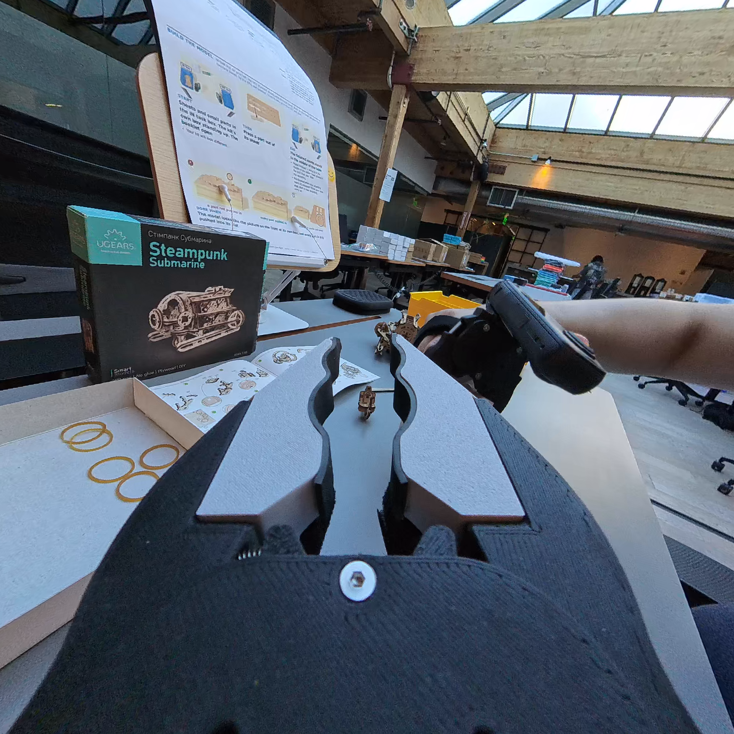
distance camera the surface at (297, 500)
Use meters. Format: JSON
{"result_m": 0.068}
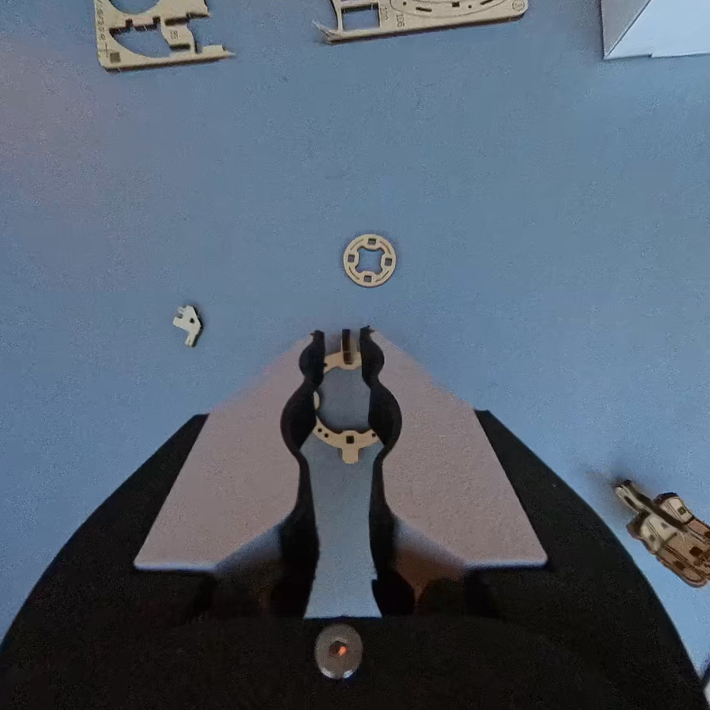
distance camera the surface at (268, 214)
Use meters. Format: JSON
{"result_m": 0.176}
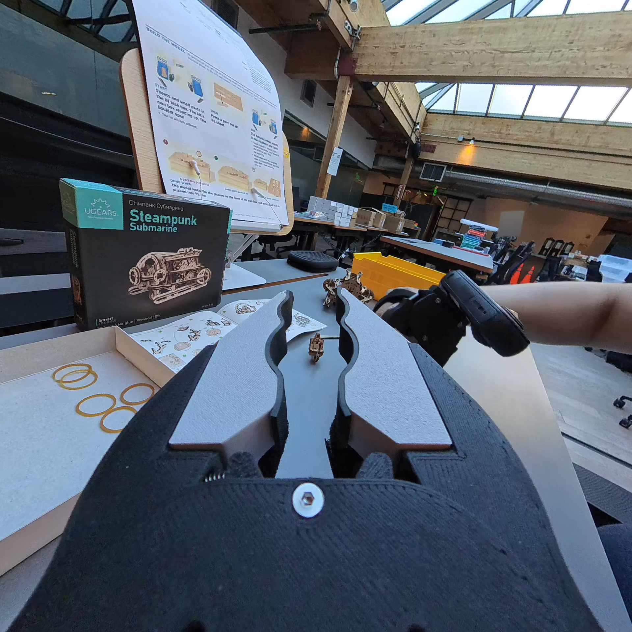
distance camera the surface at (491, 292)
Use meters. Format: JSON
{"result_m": 0.377}
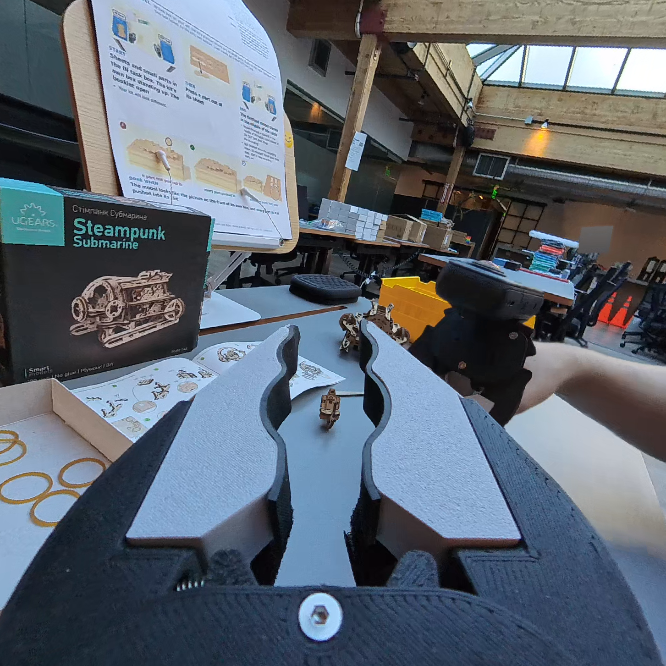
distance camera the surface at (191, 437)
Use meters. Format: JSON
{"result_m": 0.082}
